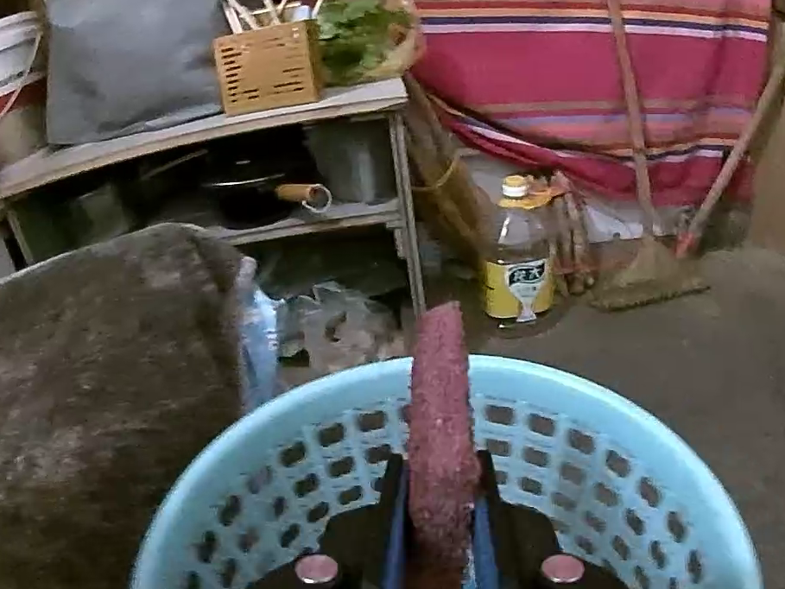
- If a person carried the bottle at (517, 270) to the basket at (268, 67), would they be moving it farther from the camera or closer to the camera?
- Closer.
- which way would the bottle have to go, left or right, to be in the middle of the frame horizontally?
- Left.
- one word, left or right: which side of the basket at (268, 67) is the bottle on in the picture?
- Right.
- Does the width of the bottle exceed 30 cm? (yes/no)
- No.
